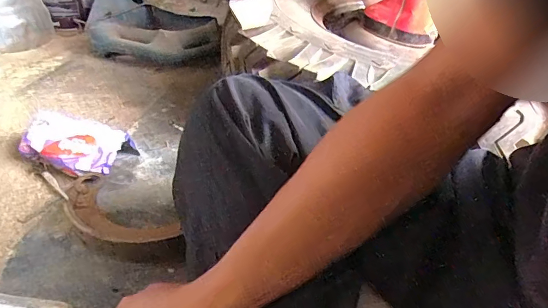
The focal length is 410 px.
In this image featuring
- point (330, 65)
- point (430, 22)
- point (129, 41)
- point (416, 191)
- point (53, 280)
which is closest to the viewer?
point (416, 191)

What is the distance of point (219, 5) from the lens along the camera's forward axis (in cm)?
146.9

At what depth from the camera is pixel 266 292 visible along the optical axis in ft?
1.080

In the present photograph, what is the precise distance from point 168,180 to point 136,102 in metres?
0.292

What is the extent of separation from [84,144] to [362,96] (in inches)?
17.87

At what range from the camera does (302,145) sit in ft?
1.360

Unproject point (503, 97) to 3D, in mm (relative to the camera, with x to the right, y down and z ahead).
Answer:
(172, -42, 301)

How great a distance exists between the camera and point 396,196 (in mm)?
324

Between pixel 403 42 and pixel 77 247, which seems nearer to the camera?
pixel 77 247

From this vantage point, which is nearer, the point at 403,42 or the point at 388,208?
the point at 388,208

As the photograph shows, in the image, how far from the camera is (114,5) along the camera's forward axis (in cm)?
131.7

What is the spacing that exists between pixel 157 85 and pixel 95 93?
0.439 feet

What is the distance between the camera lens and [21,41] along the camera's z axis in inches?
44.02

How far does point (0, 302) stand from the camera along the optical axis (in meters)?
0.401

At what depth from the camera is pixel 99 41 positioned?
107.5cm

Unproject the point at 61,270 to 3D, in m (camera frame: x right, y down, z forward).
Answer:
(-0.270, 0.149, 0.537)

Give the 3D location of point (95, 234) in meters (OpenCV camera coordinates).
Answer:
(-0.226, 0.102, 0.533)

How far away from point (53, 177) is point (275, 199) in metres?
0.468

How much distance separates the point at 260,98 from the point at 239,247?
16.5 centimetres

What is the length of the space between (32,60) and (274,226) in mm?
965

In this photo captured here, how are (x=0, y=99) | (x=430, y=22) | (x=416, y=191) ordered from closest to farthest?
(x=416, y=191) → (x=430, y=22) → (x=0, y=99)

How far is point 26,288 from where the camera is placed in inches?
20.02

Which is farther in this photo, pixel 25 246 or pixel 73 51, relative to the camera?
pixel 73 51
